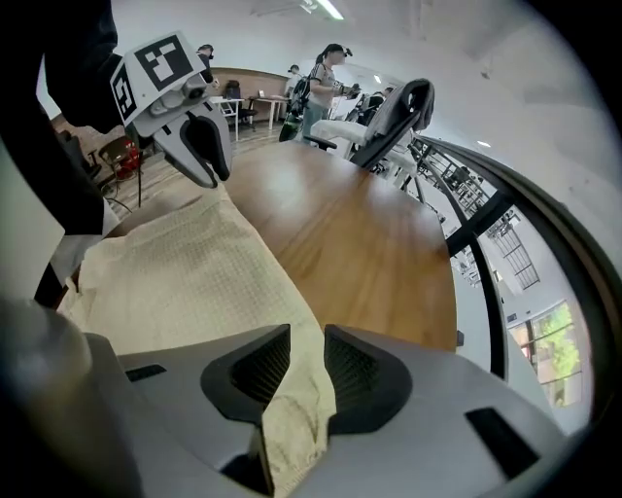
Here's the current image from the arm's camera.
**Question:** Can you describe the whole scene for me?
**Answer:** A pale yellow cloth lies on a brown wooden table, with one gripper in the foreground and another, marked with black-and-white square patterns, at the upper left. Behind the table is a bright room with people, desks and chairs. Windows can be seen on the right.

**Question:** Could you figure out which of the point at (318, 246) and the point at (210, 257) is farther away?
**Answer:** the point at (318, 246)

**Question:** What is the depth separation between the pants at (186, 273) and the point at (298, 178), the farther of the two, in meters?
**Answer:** 0.162 meters

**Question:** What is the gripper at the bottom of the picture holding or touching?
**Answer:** A pale yellow cloth

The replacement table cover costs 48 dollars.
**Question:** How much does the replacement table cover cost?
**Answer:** It costs 48 dollars.

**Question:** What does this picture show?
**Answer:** It shows two grippers working with a pale yellow cloth on a wooden table in a large room with people in the background.

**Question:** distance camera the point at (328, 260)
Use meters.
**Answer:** 0.201 meters

